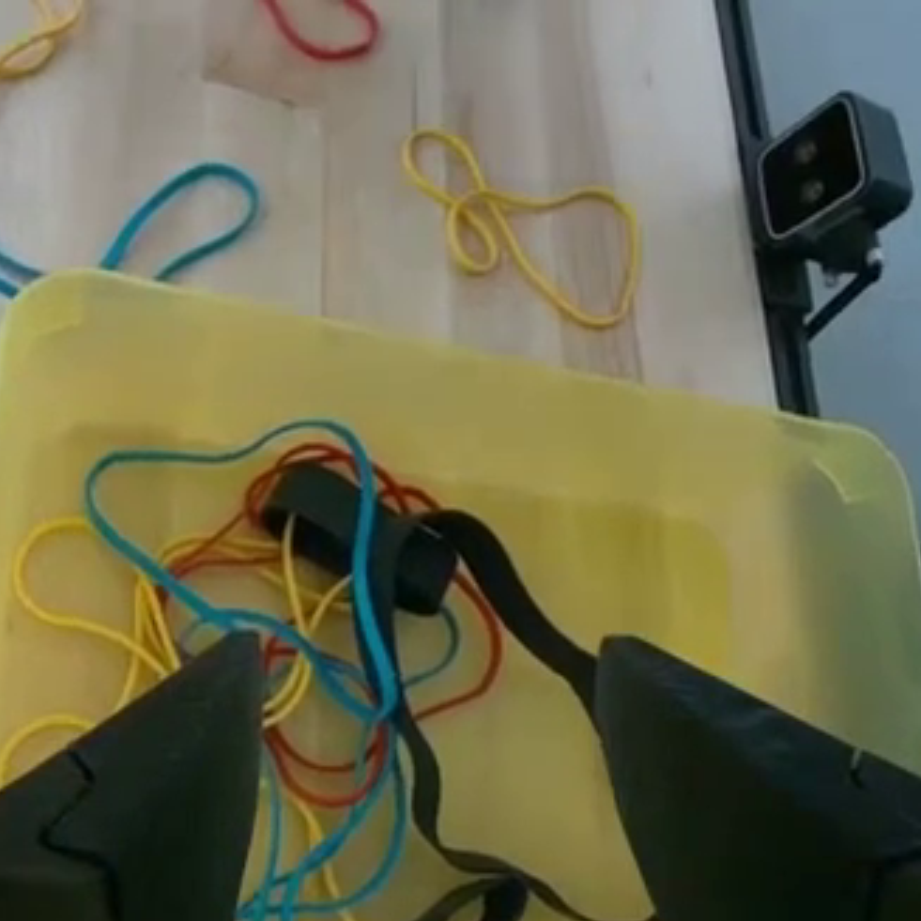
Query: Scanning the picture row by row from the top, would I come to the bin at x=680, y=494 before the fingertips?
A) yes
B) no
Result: A)
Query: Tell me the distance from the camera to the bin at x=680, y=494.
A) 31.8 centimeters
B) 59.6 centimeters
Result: A)
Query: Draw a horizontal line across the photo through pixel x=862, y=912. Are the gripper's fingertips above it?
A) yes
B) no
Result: A)
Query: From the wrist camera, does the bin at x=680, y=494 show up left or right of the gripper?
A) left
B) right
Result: B)
